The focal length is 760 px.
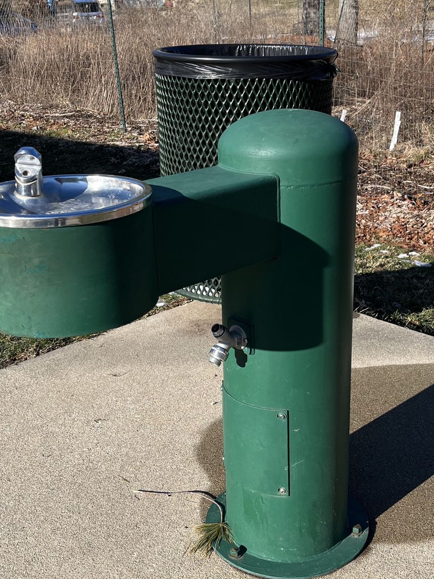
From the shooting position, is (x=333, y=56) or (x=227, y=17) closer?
(x=333, y=56)

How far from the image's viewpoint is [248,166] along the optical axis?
1976mm

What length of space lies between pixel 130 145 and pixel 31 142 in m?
1.31

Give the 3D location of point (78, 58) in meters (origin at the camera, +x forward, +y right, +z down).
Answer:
(12.33, -2.26, -3.77)

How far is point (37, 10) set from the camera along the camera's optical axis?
583 inches

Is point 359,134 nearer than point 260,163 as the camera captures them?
No

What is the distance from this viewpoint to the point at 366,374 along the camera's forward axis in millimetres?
3588

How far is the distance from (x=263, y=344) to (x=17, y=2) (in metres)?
15.6

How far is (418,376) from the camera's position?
3559 mm

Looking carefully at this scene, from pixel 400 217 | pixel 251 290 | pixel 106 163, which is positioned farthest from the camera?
pixel 106 163

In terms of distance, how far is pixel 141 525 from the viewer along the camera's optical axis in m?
2.66

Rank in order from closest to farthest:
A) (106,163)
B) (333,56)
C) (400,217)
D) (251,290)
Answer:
(251,290), (333,56), (400,217), (106,163)

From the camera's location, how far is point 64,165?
8285 millimetres

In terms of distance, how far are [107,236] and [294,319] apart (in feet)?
2.28

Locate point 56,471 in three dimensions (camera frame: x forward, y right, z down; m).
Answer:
(2.97, -0.62, 0.70)

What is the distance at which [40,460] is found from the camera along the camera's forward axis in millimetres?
3041

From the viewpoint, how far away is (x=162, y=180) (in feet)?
6.31

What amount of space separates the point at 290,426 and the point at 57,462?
1182 millimetres

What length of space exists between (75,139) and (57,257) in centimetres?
855

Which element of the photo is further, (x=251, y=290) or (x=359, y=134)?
(x=359, y=134)

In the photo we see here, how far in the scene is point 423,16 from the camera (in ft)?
27.5

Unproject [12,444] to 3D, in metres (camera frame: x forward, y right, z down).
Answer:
(3.16, -0.84, 0.64)

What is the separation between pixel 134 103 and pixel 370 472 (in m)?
9.36
